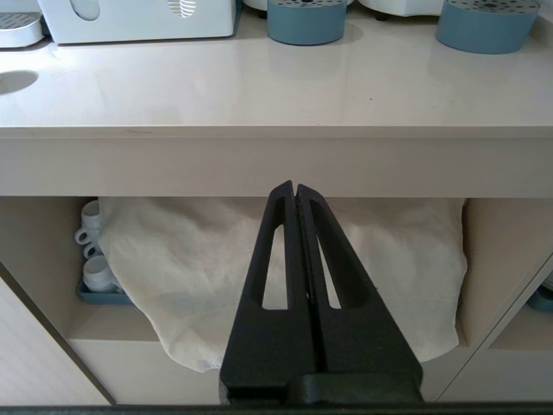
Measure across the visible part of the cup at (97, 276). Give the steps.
Actual span: about 7.7 cm
Edges: (88, 259), (106, 291)
Span in the image = sqrt((106 - 88)^2 + (291 - 259)^2) = 37 px
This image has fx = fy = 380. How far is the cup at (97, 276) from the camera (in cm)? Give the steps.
Depth = focal length * actual span / span in the image = 380 * 7.7 / 37 = 79.1 cm
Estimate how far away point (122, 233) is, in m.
0.718
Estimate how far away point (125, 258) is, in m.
0.717
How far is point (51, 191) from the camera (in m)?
0.467
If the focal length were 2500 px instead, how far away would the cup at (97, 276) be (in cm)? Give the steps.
Depth = focal length * actual span / span in the image = 2500 * 7.7 / 37 = 520.3 cm
